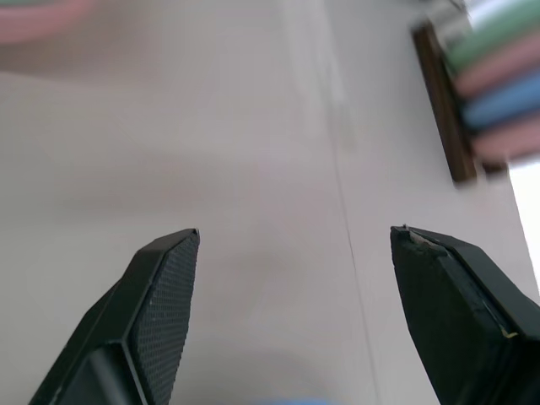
what is distance of the spot at [514, 225] to the camera -> around 52.8 centimeters
The spot at [164, 318] is how far from the camera? -> around 7.2 centimeters
Give me the difference in range between the spot at [432, 103] and the spot at [461, 269], the first being farther. -> around 38.1 centimeters
Estimate the distance from the camera to the spot at [122, 285]. -> around 6.7 centimeters
Range to the spot at [468, 140]? -> around 43.3 centimeters
Using depth, how far is the spot at [514, 225] from the spot at [164, 318]? -> around 62.0 centimeters
